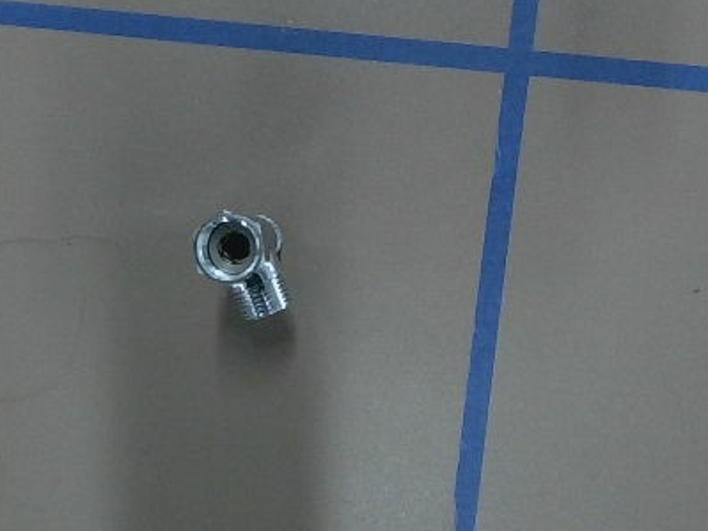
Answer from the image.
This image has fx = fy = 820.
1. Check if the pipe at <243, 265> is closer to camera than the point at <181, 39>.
Yep.
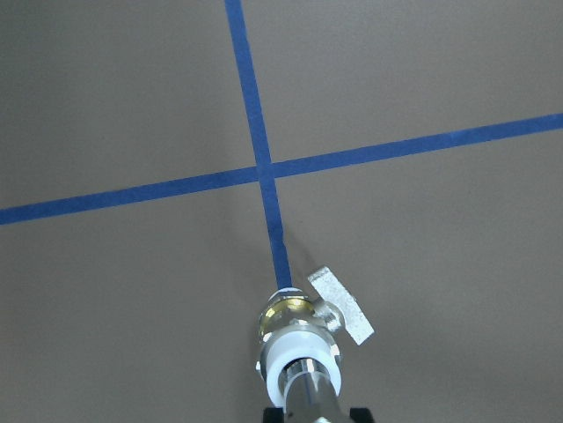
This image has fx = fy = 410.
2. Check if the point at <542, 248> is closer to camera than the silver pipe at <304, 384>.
Nope.
